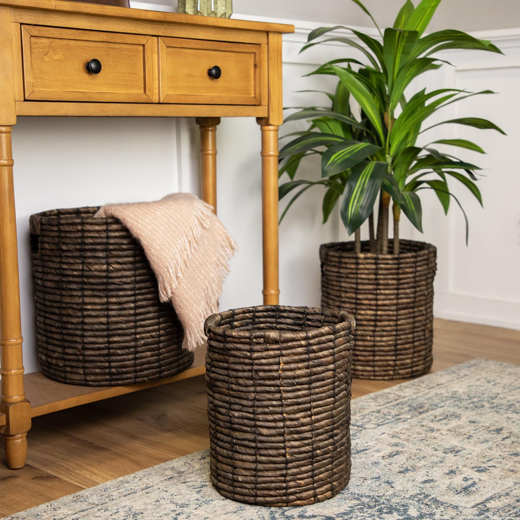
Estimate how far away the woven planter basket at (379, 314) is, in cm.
255.7
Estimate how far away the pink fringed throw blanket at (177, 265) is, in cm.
221.7
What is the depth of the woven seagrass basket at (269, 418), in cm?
191.7
